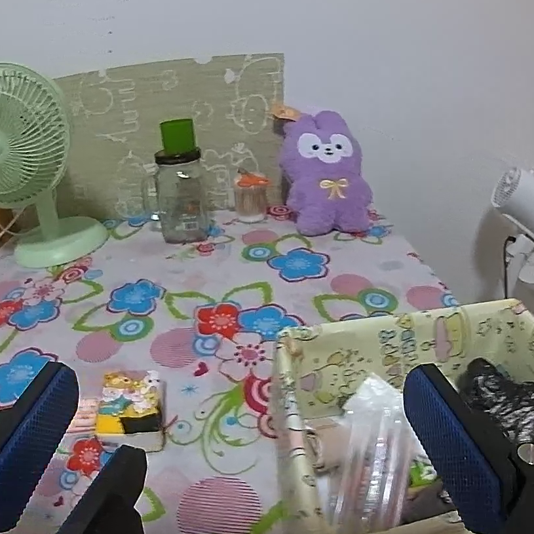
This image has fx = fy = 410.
Tell me the distance between the camera and the purple plush toy. (in cm) Reply in plain English. Its depth is about 61.7 cm.
Width of the purple plush toy please. (in cm) Reply in plain English. 11.7 cm or so.
Which is closer to where the photo was taken from, the green desk fan or the yellow cartoon-print fabric bin? Reply in plain English. The yellow cartoon-print fabric bin is closer.
